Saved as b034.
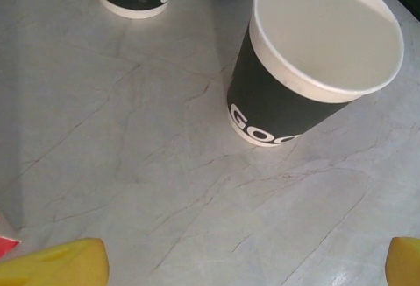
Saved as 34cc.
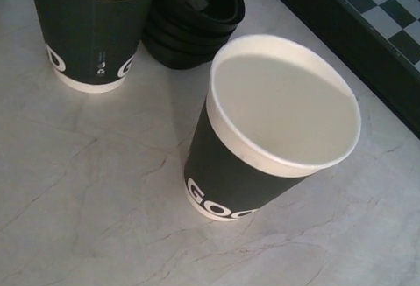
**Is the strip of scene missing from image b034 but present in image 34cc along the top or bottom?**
top

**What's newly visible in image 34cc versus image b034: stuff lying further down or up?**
up

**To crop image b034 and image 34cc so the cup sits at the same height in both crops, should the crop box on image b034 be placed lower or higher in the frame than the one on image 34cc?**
higher

